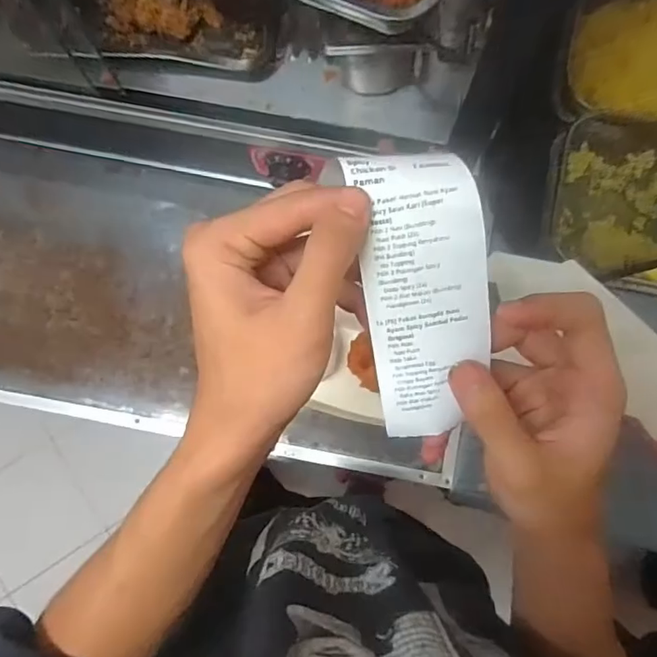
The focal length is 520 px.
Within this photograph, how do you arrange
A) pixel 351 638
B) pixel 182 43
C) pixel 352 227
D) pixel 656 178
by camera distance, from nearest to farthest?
pixel 352 227 < pixel 351 638 < pixel 182 43 < pixel 656 178

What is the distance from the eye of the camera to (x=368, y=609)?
307 millimetres

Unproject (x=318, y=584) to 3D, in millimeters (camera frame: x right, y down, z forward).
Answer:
(-6, 172, 336)

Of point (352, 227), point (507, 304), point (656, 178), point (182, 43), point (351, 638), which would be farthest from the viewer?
point (656, 178)

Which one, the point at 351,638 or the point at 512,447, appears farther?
the point at 351,638

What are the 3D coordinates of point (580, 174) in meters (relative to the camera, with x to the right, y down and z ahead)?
(0.341, -0.206, 0.710)

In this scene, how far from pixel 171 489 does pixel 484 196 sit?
605 mm

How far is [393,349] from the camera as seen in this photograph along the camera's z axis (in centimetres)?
24.7

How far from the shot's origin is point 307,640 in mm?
267

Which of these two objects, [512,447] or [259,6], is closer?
[512,447]

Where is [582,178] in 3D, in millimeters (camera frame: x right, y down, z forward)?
(345, -201, 711)

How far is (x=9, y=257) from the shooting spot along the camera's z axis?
2.308 ft

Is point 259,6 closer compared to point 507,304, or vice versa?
point 507,304

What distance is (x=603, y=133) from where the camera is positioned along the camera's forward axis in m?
0.693

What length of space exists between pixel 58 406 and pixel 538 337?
61.1 cm

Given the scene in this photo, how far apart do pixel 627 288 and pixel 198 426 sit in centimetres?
61.3

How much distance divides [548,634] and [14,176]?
803 millimetres

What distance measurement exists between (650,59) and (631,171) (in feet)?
0.472

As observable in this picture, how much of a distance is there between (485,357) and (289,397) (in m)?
0.097

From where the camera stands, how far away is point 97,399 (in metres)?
0.670

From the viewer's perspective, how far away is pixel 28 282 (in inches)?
27.46

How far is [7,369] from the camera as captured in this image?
2.180 ft

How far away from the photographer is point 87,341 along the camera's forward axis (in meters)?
0.683
